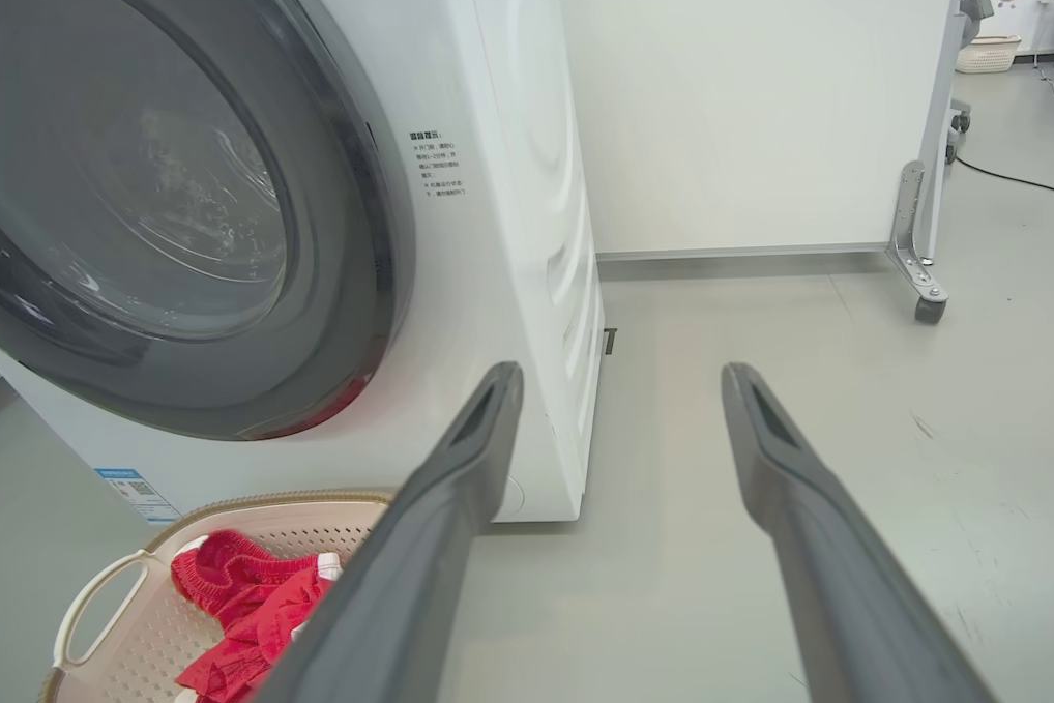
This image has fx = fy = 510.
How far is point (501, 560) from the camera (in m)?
0.578
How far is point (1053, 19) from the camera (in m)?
2.247
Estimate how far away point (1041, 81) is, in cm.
202.5
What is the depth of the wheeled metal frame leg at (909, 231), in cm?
88.7
